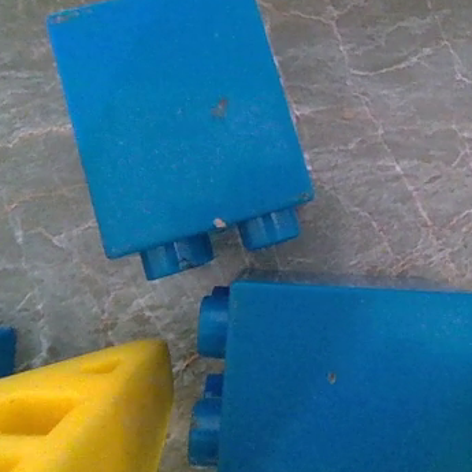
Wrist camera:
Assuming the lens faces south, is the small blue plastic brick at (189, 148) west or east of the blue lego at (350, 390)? East
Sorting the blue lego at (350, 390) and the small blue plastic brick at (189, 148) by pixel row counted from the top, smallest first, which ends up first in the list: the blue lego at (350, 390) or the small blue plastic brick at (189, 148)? The small blue plastic brick
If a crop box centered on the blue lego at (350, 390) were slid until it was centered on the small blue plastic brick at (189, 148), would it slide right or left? Left
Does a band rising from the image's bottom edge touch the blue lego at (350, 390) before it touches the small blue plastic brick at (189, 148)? Yes
